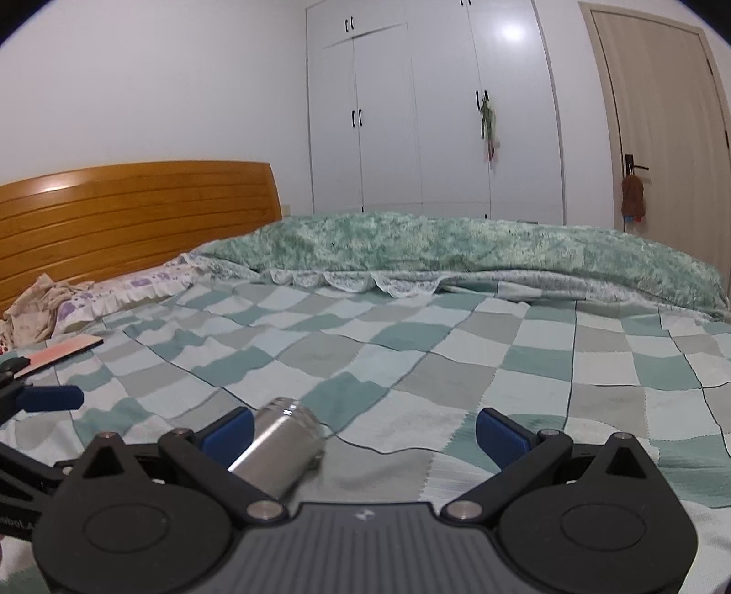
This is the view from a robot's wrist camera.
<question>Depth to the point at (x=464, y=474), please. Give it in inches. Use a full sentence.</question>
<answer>From the lens, the point at (x=464, y=474) is about 9.4 inches away.</answer>
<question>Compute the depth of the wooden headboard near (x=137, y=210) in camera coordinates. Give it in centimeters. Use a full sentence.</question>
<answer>Seen from the camera, the wooden headboard near (x=137, y=210) lies at a depth of 122.3 centimeters.</answer>
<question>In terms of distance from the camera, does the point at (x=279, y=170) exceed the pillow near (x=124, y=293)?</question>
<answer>yes</answer>
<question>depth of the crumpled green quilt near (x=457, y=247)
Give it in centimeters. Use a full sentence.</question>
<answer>The crumpled green quilt near (x=457, y=247) sits 82.4 centimeters from the camera.</answer>
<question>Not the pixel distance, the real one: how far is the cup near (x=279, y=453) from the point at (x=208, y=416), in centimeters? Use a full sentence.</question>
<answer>The segment joining the cup near (x=279, y=453) and the point at (x=208, y=416) has a length of 16.5 centimeters.</answer>
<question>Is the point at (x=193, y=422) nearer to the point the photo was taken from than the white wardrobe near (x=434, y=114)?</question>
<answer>yes</answer>
